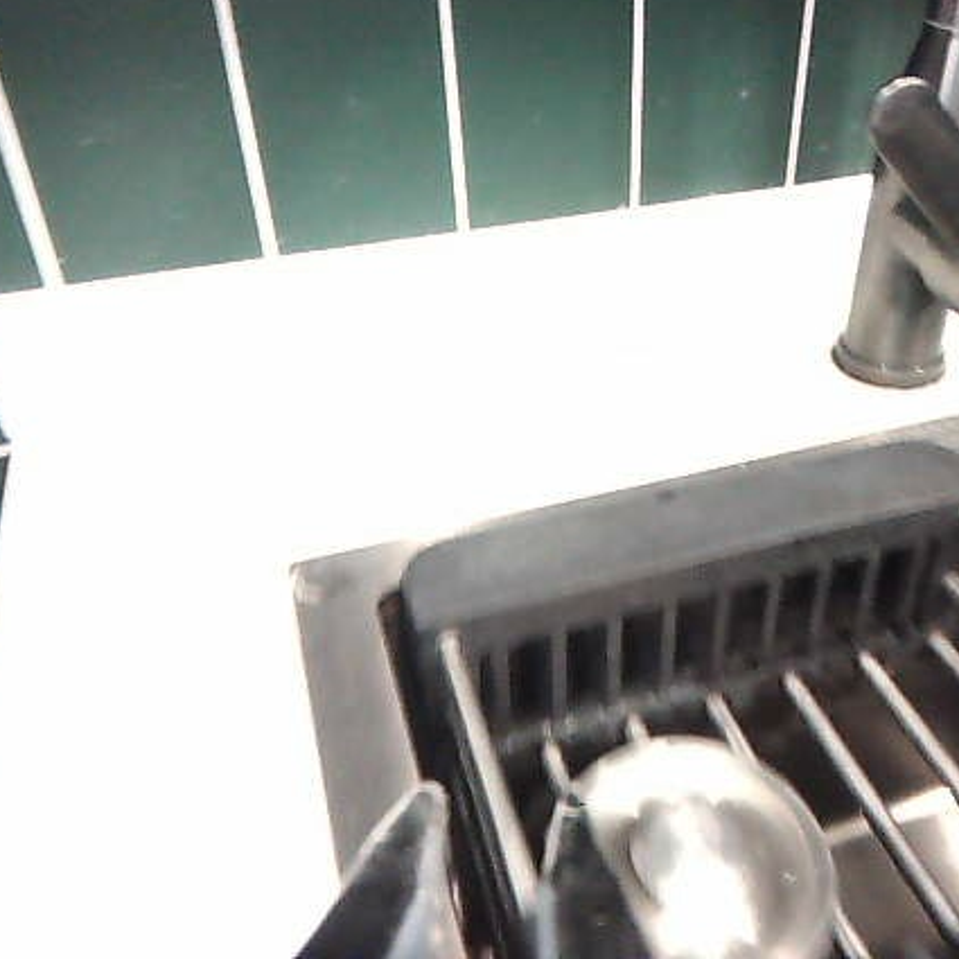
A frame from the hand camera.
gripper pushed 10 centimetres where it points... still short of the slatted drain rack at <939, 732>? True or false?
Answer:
True
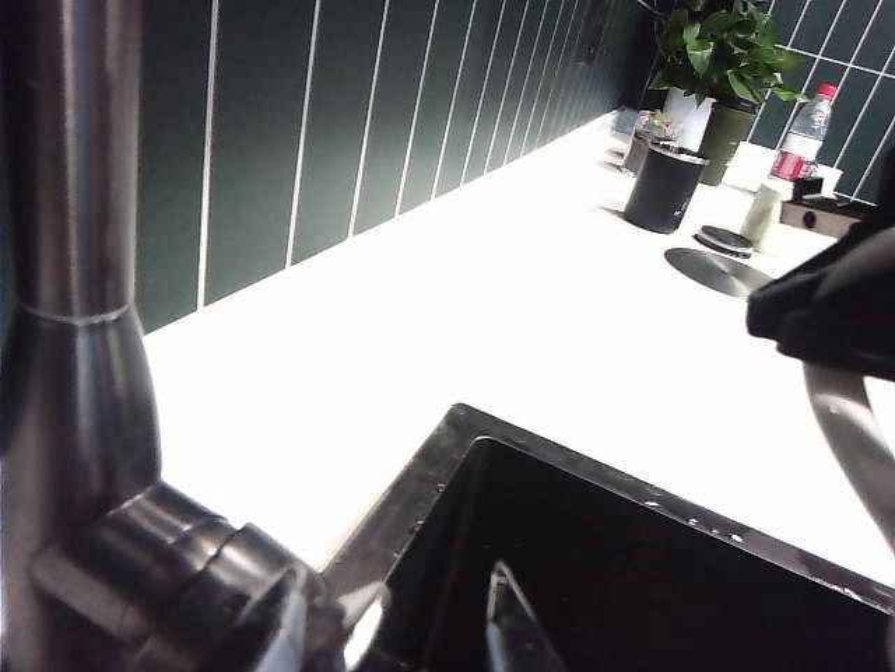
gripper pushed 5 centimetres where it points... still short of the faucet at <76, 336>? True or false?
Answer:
True
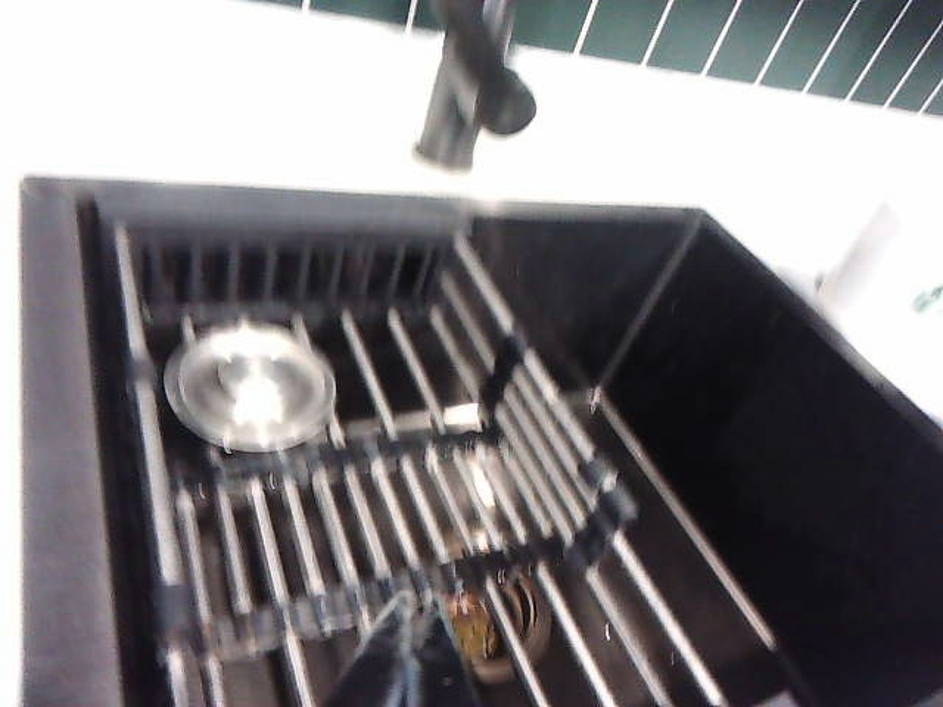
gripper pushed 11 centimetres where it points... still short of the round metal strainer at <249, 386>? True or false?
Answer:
True
